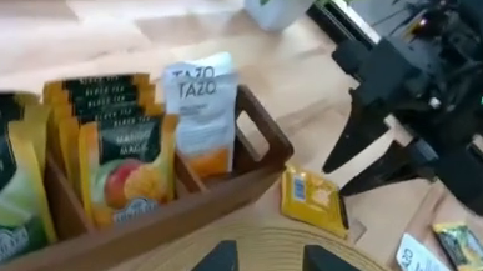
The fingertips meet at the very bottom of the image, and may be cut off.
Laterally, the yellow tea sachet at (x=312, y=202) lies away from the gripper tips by 5.6 centimetres to the right.
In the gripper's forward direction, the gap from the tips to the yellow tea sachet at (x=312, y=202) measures 24.9 centimetres.
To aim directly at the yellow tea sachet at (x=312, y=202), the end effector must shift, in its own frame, down.
